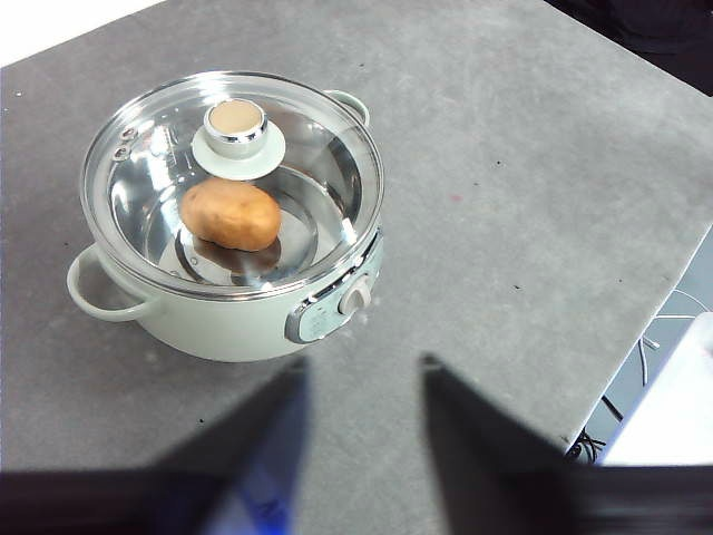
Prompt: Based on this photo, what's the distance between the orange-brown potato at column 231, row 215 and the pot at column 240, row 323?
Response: 9.9 cm.

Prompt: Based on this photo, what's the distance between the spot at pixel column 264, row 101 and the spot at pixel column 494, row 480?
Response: 46.2 cm.

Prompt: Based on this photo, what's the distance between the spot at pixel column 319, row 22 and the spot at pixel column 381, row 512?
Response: 66.7 cm.

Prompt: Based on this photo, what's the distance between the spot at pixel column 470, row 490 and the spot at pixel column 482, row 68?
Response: 75.2 cm.

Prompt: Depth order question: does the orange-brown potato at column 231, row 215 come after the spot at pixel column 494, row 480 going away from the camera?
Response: Yes.

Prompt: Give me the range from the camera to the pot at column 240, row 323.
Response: 38.5 cm.

